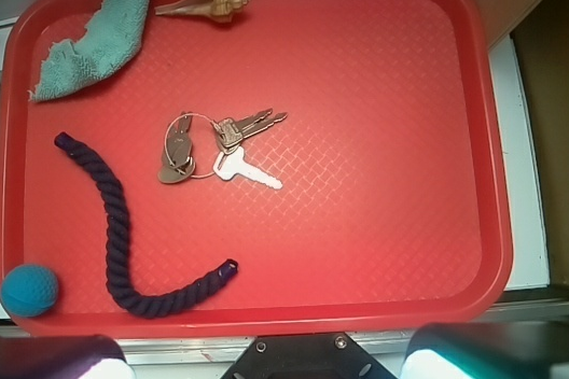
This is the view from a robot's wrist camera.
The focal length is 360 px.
Q1. Could you tell me whether the blue ball would fit into a gap 10 centimetres wide? Return a boolean.
A1. true

Q2. How far would I have to move to get from the red tray at (403,95) to the seashell at (207,4) in a straight line in cm? No need to be exact. Don't use digits.
A2. seventeen centimetres

